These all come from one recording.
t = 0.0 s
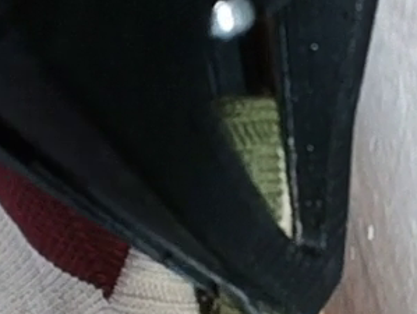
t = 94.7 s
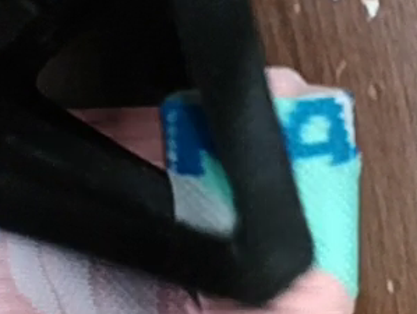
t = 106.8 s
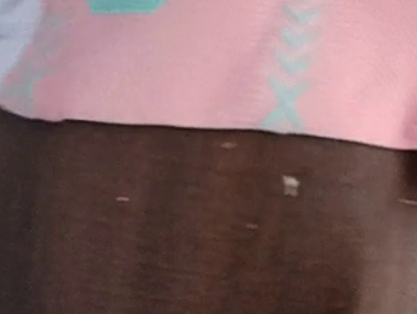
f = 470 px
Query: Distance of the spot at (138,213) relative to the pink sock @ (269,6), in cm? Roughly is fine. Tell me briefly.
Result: 8 centimeters
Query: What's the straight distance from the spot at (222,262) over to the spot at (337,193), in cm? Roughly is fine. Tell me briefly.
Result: Approximately 4 centimeters.
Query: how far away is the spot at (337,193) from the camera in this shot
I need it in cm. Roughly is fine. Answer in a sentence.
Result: The camera is 14 centimeters from the spot at (337,193).
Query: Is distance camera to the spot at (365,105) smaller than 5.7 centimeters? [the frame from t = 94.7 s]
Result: No.
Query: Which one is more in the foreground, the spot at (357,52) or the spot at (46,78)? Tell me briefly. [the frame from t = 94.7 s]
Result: The spot at (357,52), by the look of it.
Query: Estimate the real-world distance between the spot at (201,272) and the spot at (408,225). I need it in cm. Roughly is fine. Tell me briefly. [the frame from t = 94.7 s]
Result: About 5 centimeters.
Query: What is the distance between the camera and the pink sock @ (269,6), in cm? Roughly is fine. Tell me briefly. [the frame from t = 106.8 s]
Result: 14 centimeters or so.
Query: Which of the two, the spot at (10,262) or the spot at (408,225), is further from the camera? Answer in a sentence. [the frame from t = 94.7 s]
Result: The spot at (10,262) is the more distant one.
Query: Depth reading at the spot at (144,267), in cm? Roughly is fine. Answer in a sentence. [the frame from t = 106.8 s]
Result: It's 15 centimeters away.
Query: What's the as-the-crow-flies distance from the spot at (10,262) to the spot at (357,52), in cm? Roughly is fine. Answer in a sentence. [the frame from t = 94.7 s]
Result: They're about 11 centimeters apart.
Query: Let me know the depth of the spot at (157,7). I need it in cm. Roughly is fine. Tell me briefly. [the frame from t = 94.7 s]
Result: Maybe 11 centimeters.
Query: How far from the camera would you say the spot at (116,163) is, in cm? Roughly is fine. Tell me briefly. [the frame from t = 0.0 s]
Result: Maybe 4 centimeters.
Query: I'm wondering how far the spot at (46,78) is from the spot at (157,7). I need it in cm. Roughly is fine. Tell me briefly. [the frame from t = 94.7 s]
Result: Estimated: 4 centimeters.
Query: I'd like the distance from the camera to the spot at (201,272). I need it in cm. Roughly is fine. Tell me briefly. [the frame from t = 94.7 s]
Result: About 7 centimeters.
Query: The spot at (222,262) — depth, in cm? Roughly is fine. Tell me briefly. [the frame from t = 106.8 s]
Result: 15 centimeters.
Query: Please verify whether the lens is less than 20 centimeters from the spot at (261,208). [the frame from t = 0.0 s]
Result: Yes.
